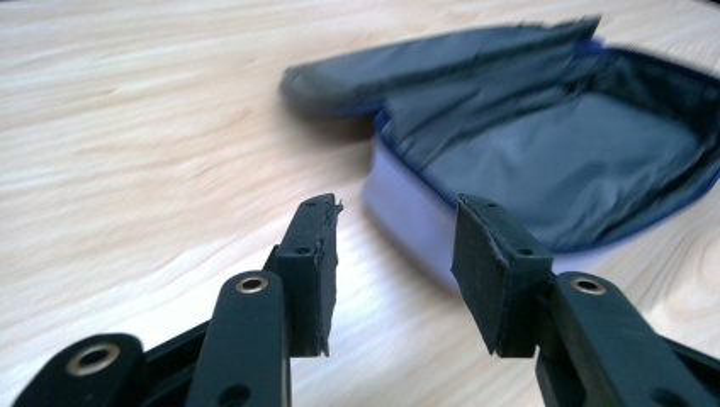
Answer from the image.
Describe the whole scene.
An open soft case with a dark grey lining and a pale purple outside sits on a light wood-grain surface. Its lid is folded back, and the inside looks empty. Two black gripper fingers reach in from the bottom of the view.

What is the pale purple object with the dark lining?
It is an open soft zip-up case or pouch.

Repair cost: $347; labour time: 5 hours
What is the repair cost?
$347

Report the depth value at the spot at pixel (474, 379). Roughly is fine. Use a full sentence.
The distance from the camera to the spot at pixel (474, 379) is 0.14 m.

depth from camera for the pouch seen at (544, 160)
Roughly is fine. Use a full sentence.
Looking through the camera, the pouch seen at (544, 160) is about 0.22 m away.

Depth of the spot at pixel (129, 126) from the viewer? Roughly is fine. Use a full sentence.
The image puts the spot at pixel (129, 126) at a depth of 0.23 m.

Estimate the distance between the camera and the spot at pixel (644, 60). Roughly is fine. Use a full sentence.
The spot at pixel (644, 60) has a depth from the camera of 0.24 m.

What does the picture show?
A robot gripper's two black fingers are in front of an open, empty-looking fabric case on a light wooden surface.

